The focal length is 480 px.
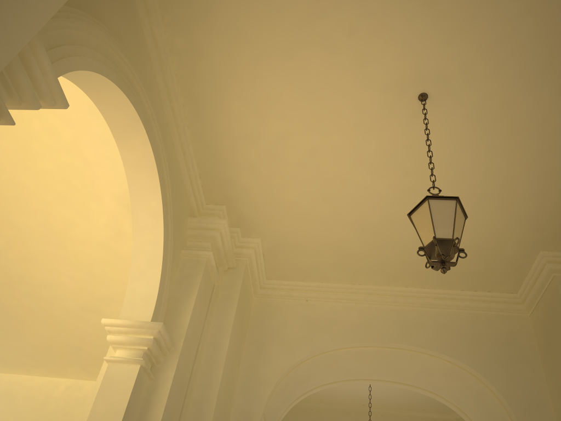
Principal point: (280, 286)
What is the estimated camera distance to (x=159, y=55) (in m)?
5.15

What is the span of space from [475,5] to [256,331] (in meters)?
5.17

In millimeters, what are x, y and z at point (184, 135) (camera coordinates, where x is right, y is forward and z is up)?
(-1195, 5962, 1887)

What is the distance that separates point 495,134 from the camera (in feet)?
18.2

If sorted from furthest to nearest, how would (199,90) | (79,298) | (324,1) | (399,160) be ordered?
1. (79,298)
2. (399,160)
3. (199,90)
4. (324,1)

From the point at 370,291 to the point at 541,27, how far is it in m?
4.32

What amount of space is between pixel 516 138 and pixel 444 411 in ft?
24.4

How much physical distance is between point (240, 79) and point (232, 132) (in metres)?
0.70

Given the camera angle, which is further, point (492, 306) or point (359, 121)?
point (492, 306)

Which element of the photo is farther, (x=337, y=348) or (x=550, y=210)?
(x=337, y=348)

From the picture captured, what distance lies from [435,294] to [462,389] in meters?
1.56

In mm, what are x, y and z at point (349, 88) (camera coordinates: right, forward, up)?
(761, 5310, 2197)

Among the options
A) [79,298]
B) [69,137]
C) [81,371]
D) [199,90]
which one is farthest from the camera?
[81,371]

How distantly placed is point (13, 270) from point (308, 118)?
21.3ft

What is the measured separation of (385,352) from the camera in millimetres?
7684

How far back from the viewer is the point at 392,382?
846 centimetres

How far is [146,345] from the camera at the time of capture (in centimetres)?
511

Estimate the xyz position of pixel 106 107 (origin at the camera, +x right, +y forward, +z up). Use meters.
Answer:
(-1.66, 4.57, 1.71)

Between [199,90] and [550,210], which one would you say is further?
[550,210]

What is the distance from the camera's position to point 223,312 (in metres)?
6.79

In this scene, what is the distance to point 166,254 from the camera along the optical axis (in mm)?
5678

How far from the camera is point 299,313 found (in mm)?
7911

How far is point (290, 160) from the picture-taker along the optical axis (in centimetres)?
617
